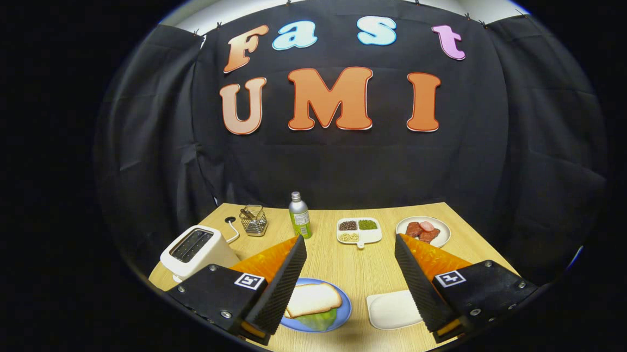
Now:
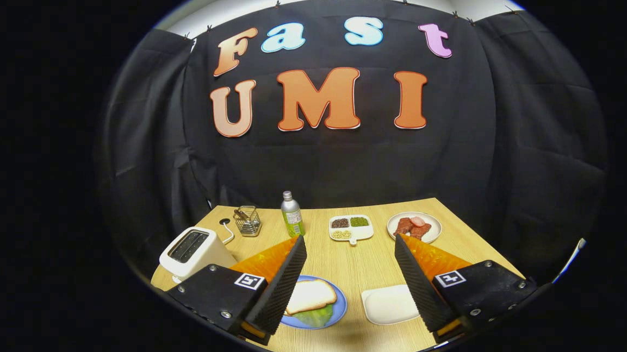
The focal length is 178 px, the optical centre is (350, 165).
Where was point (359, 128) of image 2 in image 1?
[371, 129]
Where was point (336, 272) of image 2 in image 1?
[342, 276]
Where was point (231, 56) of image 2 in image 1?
[241, 53]
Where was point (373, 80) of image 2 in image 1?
[386, 81]
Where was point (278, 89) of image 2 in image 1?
[289, 88]
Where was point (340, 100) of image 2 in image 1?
[352, 100]
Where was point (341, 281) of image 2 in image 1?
[347, 285]
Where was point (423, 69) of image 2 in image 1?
[437, 71]
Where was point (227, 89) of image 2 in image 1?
[237, 86]
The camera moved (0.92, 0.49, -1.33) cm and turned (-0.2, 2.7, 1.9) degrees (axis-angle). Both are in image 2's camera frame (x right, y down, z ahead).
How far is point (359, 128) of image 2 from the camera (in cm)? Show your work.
Match in image 1: (371, 129)
Lens distortion: small
Corrected for the turn = (371, 129) rotated by (0.2, -2.7, -1.9) degrees = (361, 128)
Disparity in x = 361 - 359 = 2 px, too small to triangulate
Estimated depth: about 75.5 cm
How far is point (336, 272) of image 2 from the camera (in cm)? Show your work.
Match in image 1: (342, 276)
Lens distortion: too large to triangulate
Estimated depth: about 41.2 cm
